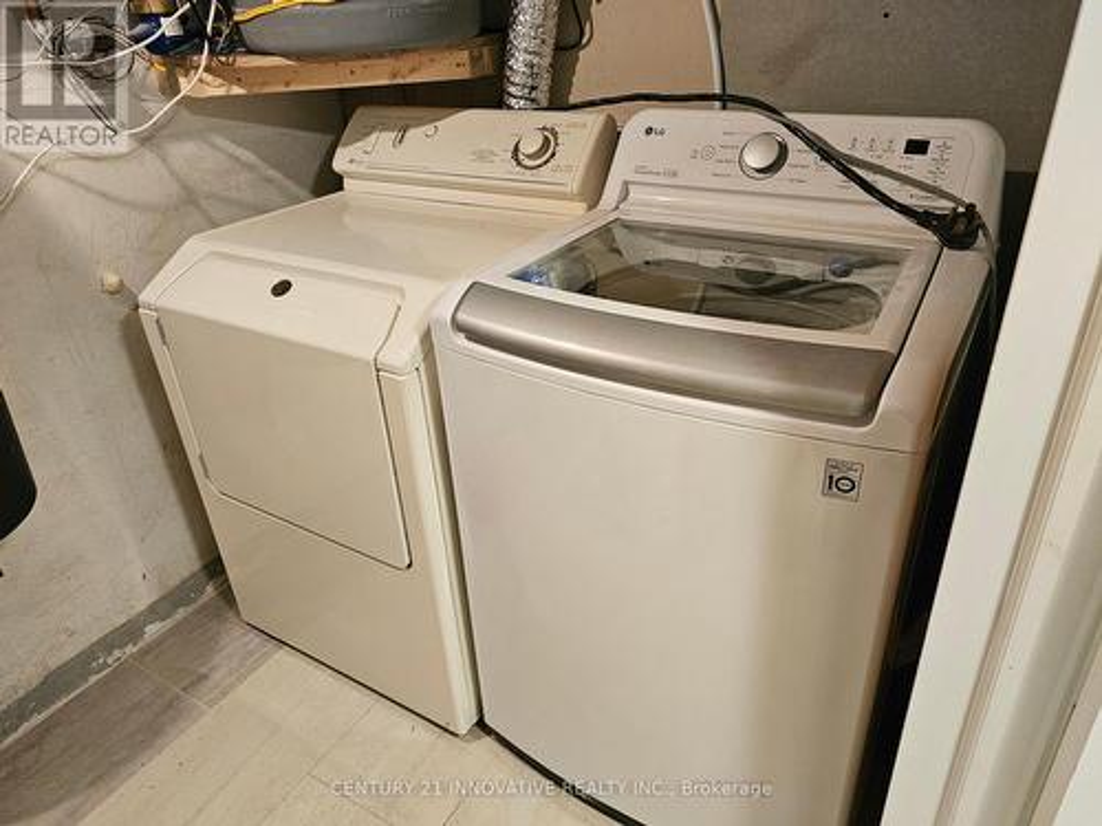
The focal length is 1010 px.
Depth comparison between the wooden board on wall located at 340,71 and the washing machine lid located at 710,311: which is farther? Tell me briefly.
The wooden board on wall, I'd say.
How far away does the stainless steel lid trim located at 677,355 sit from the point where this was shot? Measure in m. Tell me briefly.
It's about 1.22 metres away.
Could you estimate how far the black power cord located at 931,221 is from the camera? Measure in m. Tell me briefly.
It's 1.42 metres away.
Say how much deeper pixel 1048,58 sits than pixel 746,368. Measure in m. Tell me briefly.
0.34 metres, approximately.
